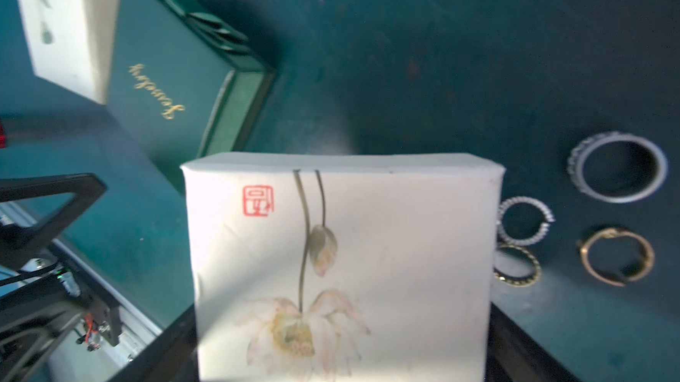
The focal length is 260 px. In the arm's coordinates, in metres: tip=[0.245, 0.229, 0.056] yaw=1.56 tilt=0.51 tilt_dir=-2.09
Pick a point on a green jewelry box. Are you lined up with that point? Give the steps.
Green jewelry box: at (190, 82)
Where the gripper would land: (347, 317)
Gap right in the image ≈ -0.090 m
Gap up in the image ≈ 0.080 m
Image right, in the arm's axes = (cos(yaw), sin(yaw)) = (cos(1.56), sin(1.56)) = (0.011, 1.000)
Image up, in the arm's axes = (-sin(yaw), cos(yaw)) = (-1.000, 0.011)
Move = gap right * image right + gap up * image up = -0.090 * (0.011, 1.000) + 0.080 * (-1.000, 0.011) = (-0.081, -0.089) m
Goal = tip + move = (0.245, 0.229) + (-0.081, -0.089) = (0.164, 0.140) m
Distance to move = sqrt((-0.081)^2 + (-0.089)^2) = 0.120 m
Lined up (within 0.02 m)? 0.120 >= 0.02, so no
